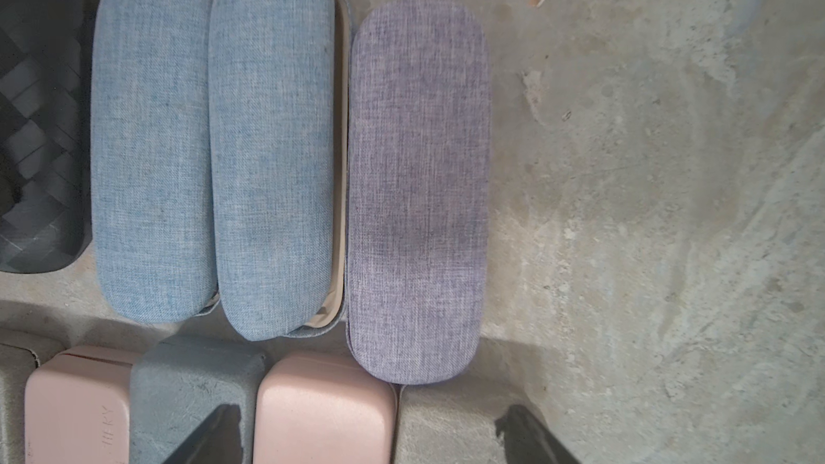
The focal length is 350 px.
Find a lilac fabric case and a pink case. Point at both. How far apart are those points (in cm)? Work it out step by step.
Lilac fabric case: pixel (420, 89), depth ≈ 14.6 cm
Pink case: pixel (77, 388), depth ≈ 19.0 cm
Difference across the image ≈ 22.4 cm
Depth difference = 19.0 − 14.6 = 4.4 cm
Straight-line distance = √(difference across the image² + depth difference²) = √(22.4² + 4.4²) = 22.8 cm
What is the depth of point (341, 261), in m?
0.16
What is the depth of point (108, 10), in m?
0.16
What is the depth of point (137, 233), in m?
0.17
